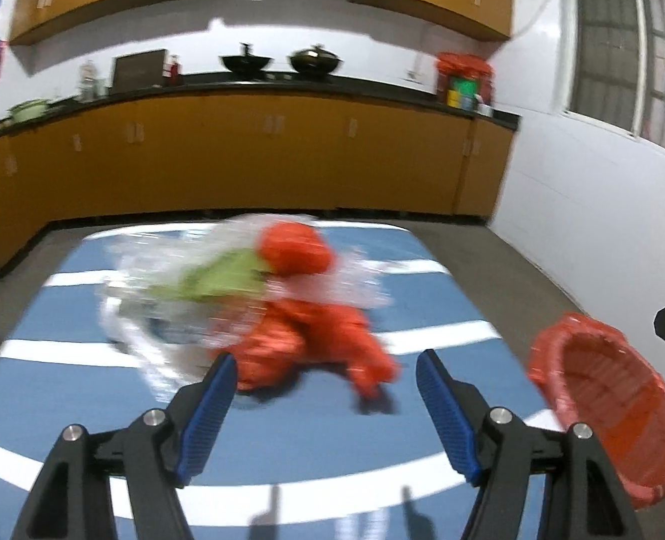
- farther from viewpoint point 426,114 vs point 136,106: Point 426,114
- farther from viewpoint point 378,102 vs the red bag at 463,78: The red bag at 463,78
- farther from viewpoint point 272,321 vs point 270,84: Point 270,84
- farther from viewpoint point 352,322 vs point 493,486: Point 352,322
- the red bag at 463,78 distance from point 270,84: 4.5 ft
